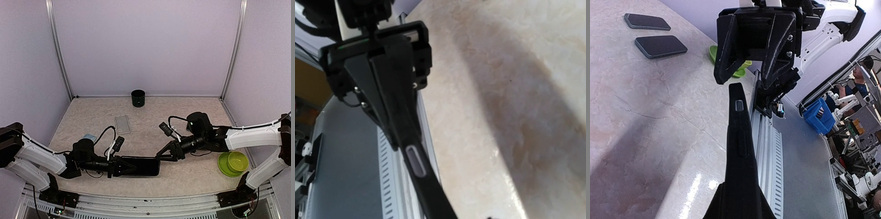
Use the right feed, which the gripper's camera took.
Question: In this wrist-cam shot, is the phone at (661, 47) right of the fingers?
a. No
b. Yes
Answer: a.

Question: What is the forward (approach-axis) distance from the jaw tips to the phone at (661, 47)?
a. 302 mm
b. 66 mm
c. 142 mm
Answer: a.

